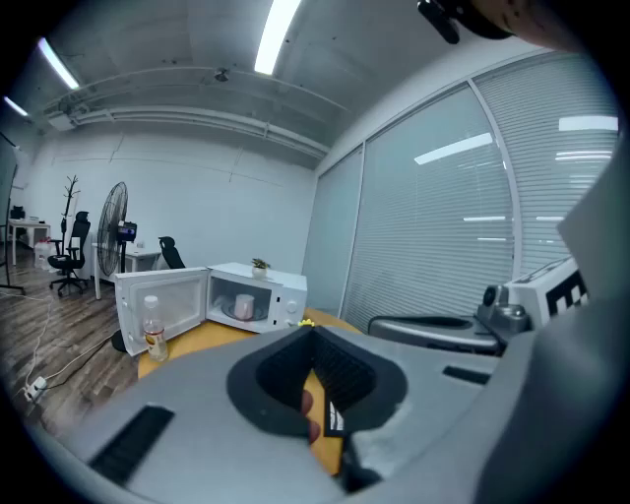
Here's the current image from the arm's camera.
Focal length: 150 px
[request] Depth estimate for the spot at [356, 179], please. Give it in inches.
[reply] 55.5 inches
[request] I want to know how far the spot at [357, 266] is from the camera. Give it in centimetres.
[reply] 121.5 centimetres
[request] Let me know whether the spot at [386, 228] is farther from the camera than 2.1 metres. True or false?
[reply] False
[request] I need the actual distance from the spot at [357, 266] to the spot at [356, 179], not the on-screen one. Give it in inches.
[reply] 35.1 inches
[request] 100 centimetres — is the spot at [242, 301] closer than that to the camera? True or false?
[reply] True
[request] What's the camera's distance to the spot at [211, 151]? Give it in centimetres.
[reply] 184.4 centimetres
